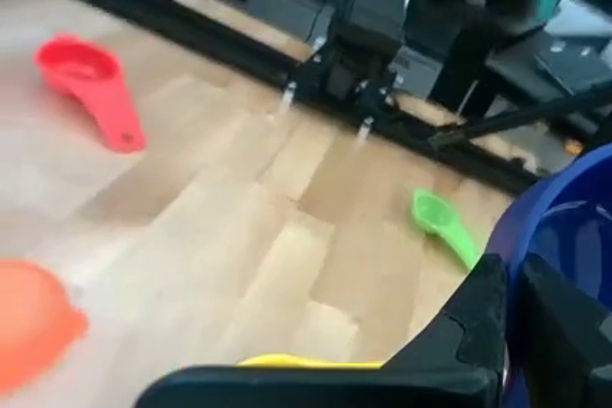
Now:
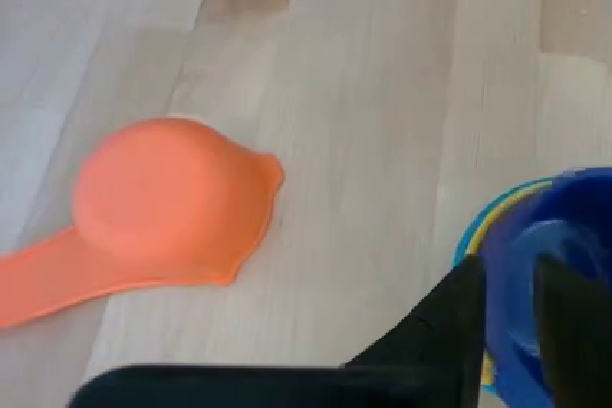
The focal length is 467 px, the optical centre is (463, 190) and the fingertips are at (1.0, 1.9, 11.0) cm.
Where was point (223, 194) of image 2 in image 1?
[43, 322]
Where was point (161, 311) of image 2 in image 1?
out of view
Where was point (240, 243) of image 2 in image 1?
[25, 368]
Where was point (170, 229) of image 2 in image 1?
out of view
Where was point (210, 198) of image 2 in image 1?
[33, 322]
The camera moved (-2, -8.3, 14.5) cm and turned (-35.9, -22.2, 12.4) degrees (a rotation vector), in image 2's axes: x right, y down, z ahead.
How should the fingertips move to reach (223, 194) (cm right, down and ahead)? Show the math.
Match in image 1: (43, 322)
Lens distortion: small
Corrected for the turn = (43, 322) rotated by (35.9, 22.2, -12.4) degrees = (300, 75)
Parallax in y = 75 - 194 = -119 px
Pixels from centre = 75 - 190 = -115 px
Depth = (focal length · move down - pixels from centre · move ahead) / parallax = (467 · (-8.3) - (-115) · 14.5) / (-119) = (-3876.1 - (-1667.5)) / (-119) = -2208.6 / (-119) = 18.6 cm
Right of the camera = (x - centre x) · depth / focal length = (223 - 463) · 18.6 / 467 = -9.6 cm
Down from the camera = (y - centre y) · depth / focal length = (194 - 190) · 18.6 / 467 = 0.2 cm
Offset = (right, down, depth) - fingertips = (-9.6, 0.2, 18.6) - (1.0, 1.9, 11.0) = (-10.6, -1.7, 7.6) cm
If I closed now, would that point be between the fingertips? no
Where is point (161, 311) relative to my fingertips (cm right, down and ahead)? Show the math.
Match in image 1: out of view, so can't triangulate
Depth ≈ 20.5 cm
Right of the camera = (x - centre x) · depth / focal length = (161 - 463) · 20.5 / 467 = -13.3 cm
Down from the camera = (y - centre y) · depth / focal length = (311 - 190) · 20.5 / 467 = 5.3 cm
Offset = (right, down, depth) - fingertips = (-13.3, 5.3, 20.5) - (1.0, 1.9, 11.0) = (-14.3, 3.4, 9.5) cm
If I closed now, would that point be between the fingertips? no
